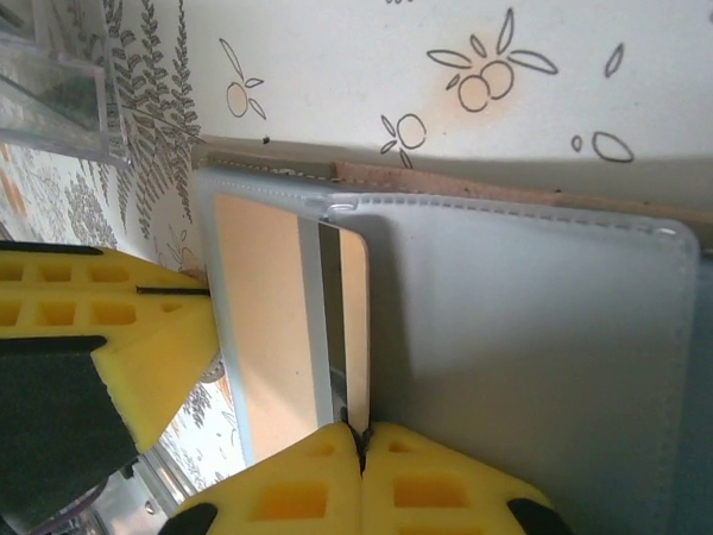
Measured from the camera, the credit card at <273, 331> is 10.7cm away.
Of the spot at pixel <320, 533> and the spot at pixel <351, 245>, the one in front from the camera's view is the spot at pixel <320, 533>.
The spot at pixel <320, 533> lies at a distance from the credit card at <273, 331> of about 5.5cm.
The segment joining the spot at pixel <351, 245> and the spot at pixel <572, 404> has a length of 4.1cm.
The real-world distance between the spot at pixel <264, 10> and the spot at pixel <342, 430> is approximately 8.4cm.
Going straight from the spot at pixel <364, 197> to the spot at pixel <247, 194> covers 3.3cm.
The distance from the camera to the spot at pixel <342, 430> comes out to 8.6cm.
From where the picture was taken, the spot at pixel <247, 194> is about 10.0cm away.
